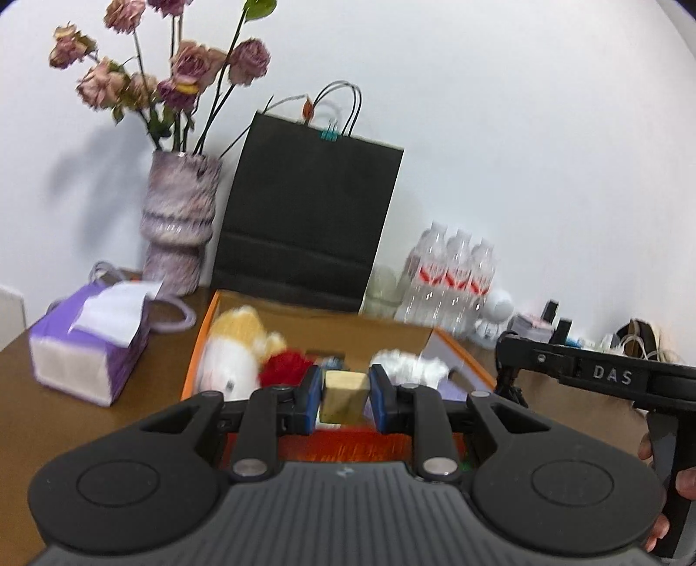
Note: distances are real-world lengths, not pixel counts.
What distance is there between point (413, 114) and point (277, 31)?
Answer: 32.3 cm
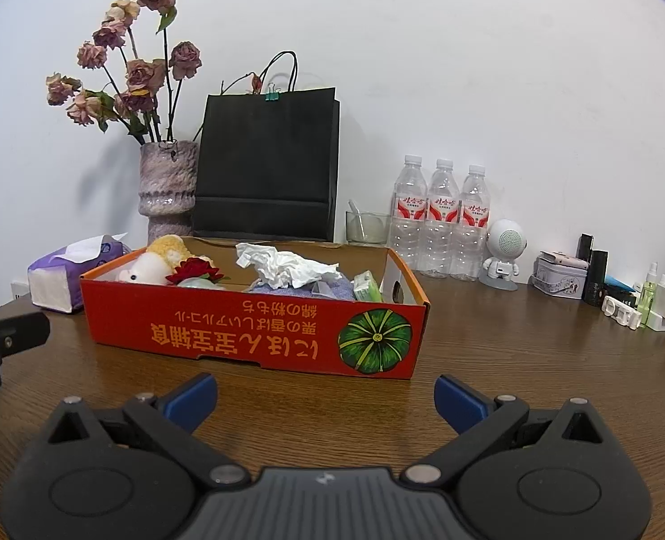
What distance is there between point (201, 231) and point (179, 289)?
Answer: 36.8 cm
